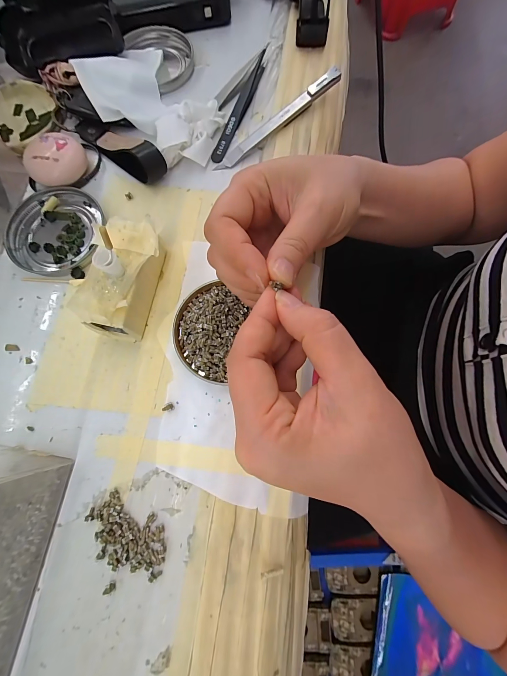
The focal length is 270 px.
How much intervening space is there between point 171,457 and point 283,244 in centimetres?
15.6

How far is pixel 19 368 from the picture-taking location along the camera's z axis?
0.206m

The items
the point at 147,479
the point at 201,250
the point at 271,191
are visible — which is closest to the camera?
the point at 271,191

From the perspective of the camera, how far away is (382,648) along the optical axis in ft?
1.243

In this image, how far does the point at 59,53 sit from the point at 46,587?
1.509 feet

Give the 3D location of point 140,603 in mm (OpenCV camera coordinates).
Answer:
(-70, 164, 169)

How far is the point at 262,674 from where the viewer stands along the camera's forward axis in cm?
15.4

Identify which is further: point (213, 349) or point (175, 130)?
point (175, 130)

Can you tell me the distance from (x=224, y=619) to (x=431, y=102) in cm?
216.4

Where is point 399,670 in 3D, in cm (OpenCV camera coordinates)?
(19.8, 45.1, 37.1)

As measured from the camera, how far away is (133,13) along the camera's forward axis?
26.8 cm

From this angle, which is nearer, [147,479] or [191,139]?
[147,479]

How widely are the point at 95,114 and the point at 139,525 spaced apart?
33.5 centimetres

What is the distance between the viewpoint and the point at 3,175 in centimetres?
24.4

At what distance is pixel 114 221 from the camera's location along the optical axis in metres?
0.198

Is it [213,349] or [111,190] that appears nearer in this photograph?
[213,349]

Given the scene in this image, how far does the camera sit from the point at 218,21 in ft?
0.937

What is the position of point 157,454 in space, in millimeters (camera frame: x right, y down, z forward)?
(-66, 81, 189)

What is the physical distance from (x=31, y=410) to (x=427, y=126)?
6.818 feet

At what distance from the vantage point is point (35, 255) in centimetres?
22.8

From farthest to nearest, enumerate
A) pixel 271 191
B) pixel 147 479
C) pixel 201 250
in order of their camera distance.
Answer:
pixel 201 250 → pixel 147 479 → pixel 271 191

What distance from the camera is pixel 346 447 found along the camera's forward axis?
0.107 metres

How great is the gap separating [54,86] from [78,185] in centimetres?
9.8
